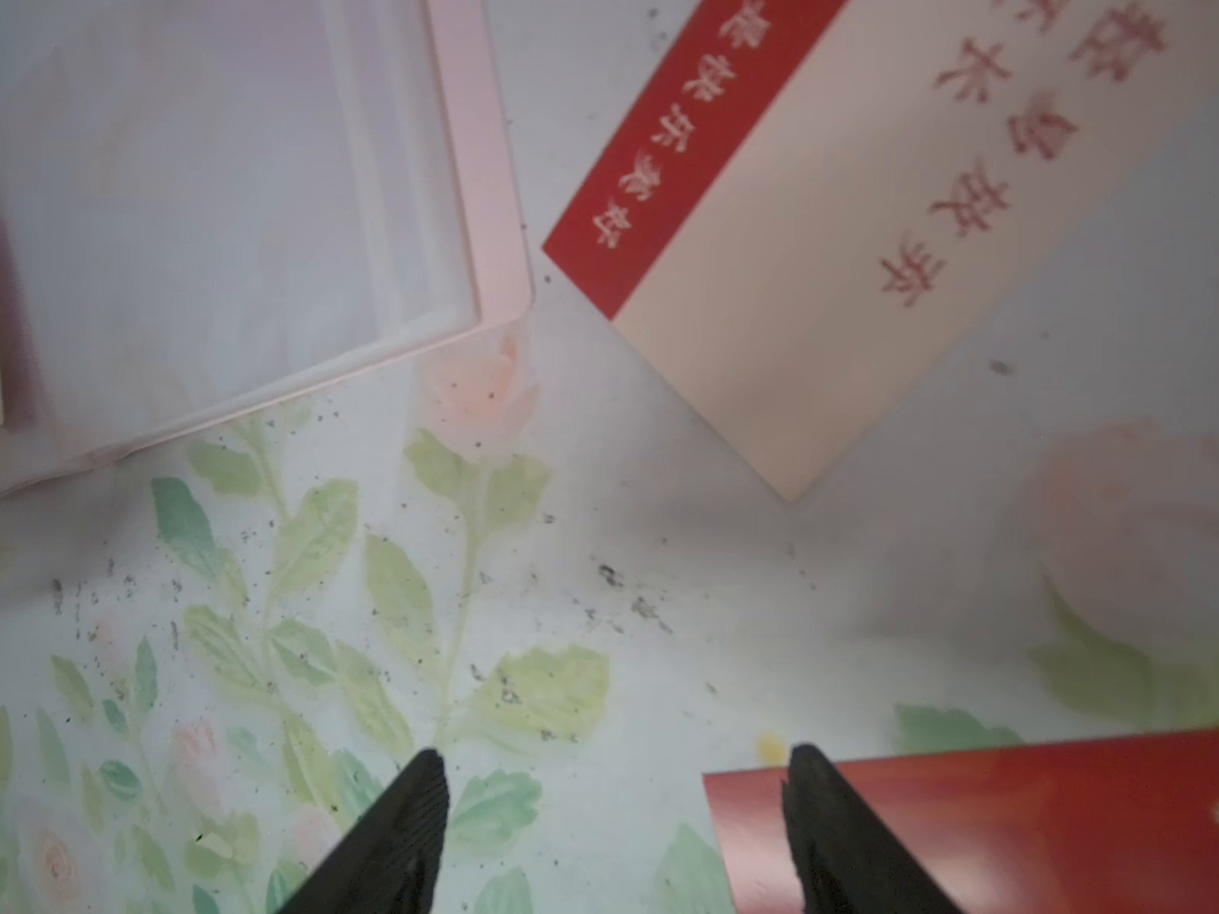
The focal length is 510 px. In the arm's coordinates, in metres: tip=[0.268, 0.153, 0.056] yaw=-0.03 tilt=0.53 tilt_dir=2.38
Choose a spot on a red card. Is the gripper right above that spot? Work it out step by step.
Red card: at (1043, 822)
Going straight down, the gripper lands at: (687, 658)
Error right in the image ≈ 0.080 m
Error up in the image ≈ -0.020 m
Image right, in the arm's axes = (cos(yaw), sin(yaw)) = (cos(-0.03), sin(-0.03)) = (1.000, -0.030)
Image up, in the arm's axes = (-sin(yaw), cos(yaw)) = (0.030, 1.000)
Move = error right × image right + error up × image up = 0.080 × (1.000, -0.030) + (-0.020) × (0.030, 1.000) = (0.079, -0.022) m
Goal = tip + move = (0.268, 0.153) + (0.079, -0.022) = (0.347, 0.131) m
Distance to move = √(0.079² + (-0.022)²) = 0.082 m
Lined up (within 0.02 m)? 0.082 ≥ 0.02, so no
